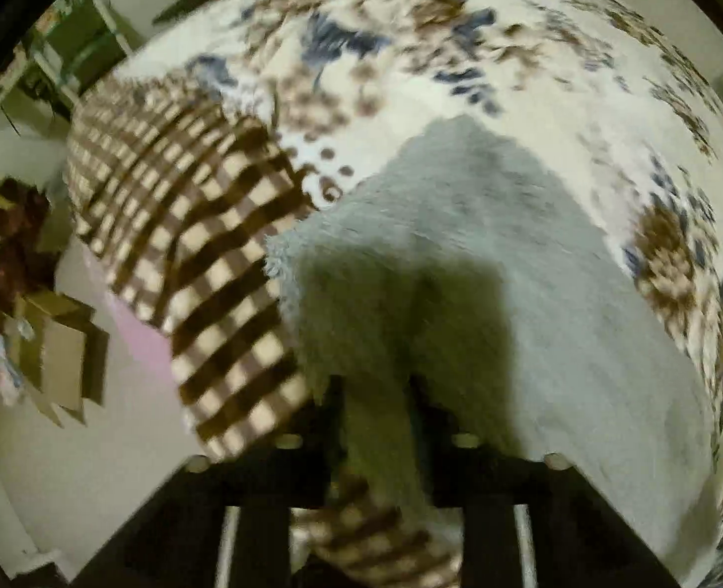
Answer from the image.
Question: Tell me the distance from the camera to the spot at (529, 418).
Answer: ~14.8 cm

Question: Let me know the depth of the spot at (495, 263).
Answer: ~16.2 cm

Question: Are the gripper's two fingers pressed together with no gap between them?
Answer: No, there's a gap.

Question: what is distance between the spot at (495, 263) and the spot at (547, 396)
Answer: ~8.8 cm

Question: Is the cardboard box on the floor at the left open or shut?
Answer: Open

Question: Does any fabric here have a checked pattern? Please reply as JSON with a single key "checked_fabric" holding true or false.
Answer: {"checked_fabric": true}

